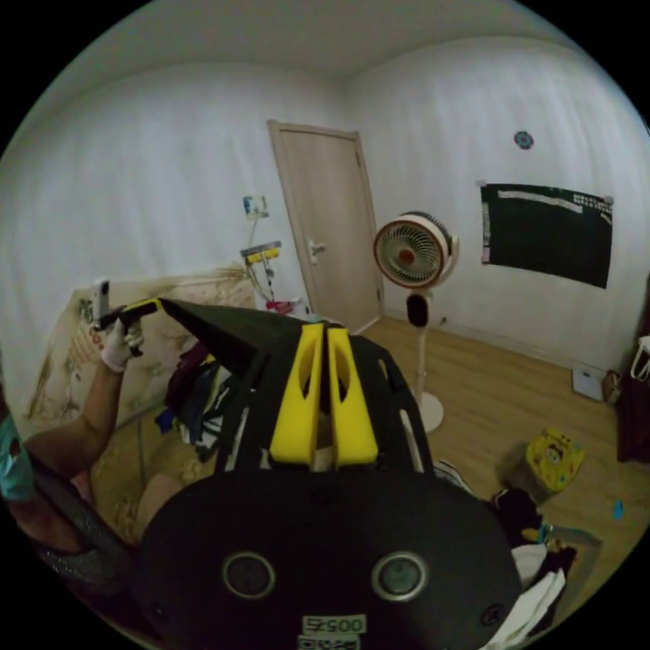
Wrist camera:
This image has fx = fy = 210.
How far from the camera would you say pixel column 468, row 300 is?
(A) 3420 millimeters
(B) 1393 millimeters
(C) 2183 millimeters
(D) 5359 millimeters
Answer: C
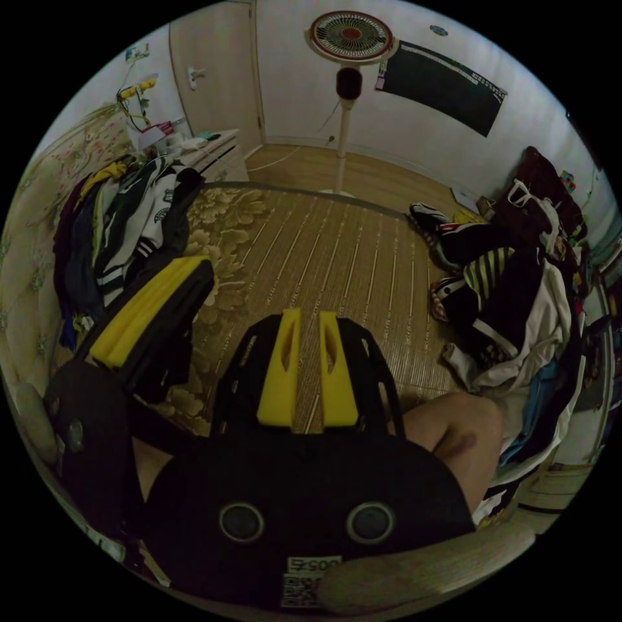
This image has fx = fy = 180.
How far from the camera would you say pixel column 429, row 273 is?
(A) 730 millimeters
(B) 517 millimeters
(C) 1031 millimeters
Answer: B
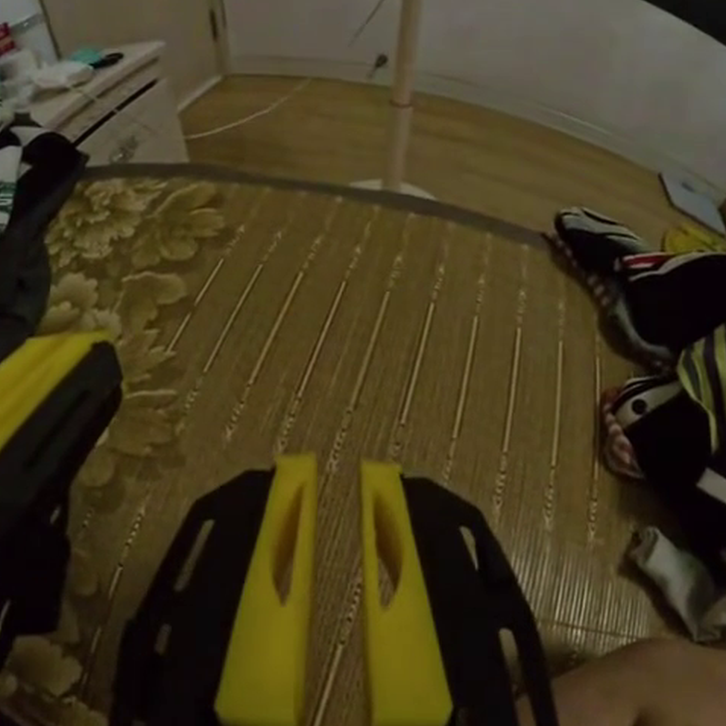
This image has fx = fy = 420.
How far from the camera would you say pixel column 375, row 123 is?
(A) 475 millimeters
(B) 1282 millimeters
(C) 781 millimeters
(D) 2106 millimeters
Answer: D
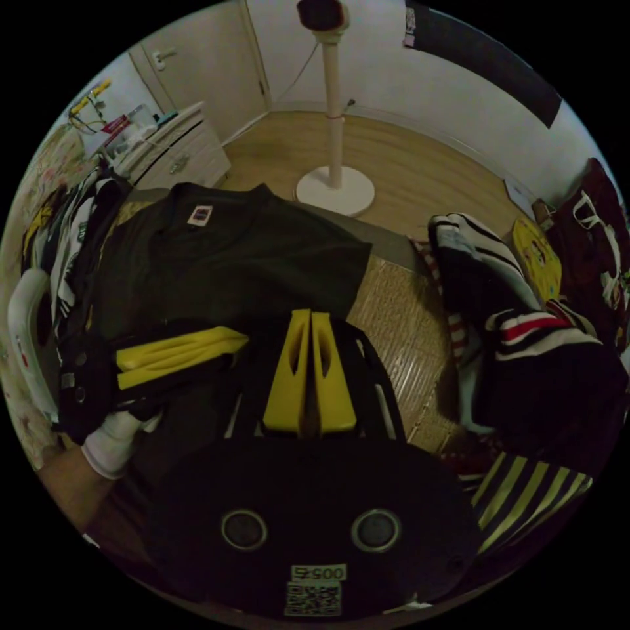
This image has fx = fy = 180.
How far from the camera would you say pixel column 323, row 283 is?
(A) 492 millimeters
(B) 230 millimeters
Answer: B
